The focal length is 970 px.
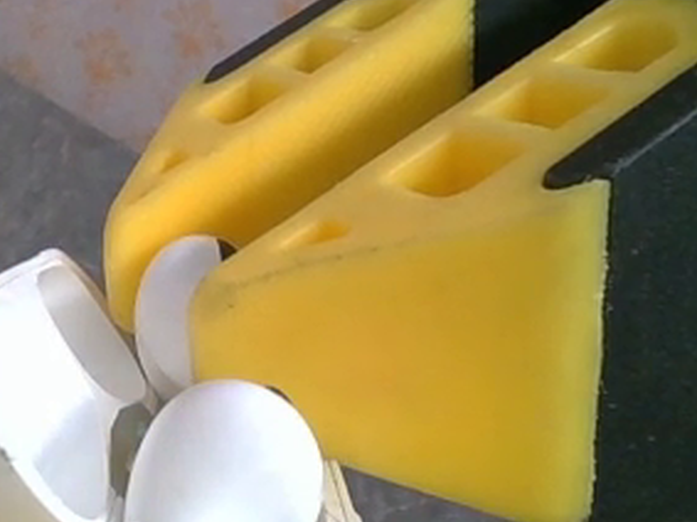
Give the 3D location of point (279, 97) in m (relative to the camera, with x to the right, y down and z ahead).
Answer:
(-0.009, -0.021, 0.122)

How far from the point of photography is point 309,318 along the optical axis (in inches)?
3.52

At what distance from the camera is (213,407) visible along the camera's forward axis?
0.072m

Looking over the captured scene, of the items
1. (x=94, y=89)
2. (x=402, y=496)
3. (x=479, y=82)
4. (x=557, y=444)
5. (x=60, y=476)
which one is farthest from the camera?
(x=94, y=89)

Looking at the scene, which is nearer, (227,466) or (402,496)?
(227,466)

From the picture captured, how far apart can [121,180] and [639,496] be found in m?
0.659

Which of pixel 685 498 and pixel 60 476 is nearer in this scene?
pixel 60 476

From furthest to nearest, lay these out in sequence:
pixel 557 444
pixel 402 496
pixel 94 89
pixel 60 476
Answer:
pixel 94 89 > pixel 402 496 > pixel 557 444 > pixel 60 476

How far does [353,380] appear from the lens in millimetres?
91

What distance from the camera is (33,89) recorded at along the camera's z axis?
0.782m

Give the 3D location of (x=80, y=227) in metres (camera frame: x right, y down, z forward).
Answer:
(-0.183, -0.023, 0.645)

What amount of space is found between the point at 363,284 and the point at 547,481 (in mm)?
25

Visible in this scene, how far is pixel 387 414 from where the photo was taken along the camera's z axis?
9.2 centimetres

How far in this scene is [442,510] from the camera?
0.572 meters

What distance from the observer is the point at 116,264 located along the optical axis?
11.0 centimetres

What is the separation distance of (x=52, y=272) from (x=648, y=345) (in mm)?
55

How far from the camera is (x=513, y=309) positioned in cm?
8.6

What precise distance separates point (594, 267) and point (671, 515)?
0.033 metres

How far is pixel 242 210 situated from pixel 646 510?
55 mm

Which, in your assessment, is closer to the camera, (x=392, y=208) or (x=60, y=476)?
(x=60, y=476)

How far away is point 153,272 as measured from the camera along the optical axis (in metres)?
0.105

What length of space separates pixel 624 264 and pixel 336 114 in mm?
47

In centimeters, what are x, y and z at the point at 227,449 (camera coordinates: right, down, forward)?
(-0.9, 1.4, 7.0)
